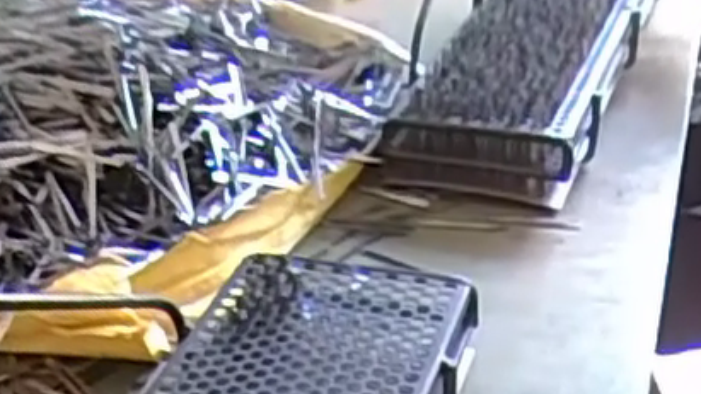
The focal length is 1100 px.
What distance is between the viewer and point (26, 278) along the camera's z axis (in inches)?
26.58

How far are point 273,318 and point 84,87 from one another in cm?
30.4

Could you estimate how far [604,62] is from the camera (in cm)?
108.2

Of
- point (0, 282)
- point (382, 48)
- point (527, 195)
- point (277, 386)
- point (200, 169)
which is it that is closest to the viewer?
point (277, 386)

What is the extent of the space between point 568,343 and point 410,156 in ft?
0.847

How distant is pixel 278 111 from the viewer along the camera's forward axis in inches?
34.89

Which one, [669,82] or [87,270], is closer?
[87,270]

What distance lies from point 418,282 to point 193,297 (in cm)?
17.2

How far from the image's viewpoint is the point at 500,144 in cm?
90.6

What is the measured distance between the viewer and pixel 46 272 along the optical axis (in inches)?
26.86

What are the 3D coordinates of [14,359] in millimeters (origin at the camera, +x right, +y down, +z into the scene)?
(-226, 109, 719)

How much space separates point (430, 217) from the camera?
916 mm

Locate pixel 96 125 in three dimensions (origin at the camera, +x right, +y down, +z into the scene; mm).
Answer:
(-193, -55, 827)

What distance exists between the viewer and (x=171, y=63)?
2.983 feet

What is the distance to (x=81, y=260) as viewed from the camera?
0.691 meters

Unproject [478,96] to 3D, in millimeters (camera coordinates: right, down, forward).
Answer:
(102, -81, 925)

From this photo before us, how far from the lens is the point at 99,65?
0.870 m

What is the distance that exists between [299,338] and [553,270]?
0.884 feet

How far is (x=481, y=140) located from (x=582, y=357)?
246 millimetres

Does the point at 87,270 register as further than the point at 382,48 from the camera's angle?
No

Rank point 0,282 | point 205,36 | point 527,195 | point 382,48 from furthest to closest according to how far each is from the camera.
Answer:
1. point 382,48
2. point 205,36
3. point 527,195
4. point 0,282

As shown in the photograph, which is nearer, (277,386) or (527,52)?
(277,386)

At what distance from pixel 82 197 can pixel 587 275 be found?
373mm
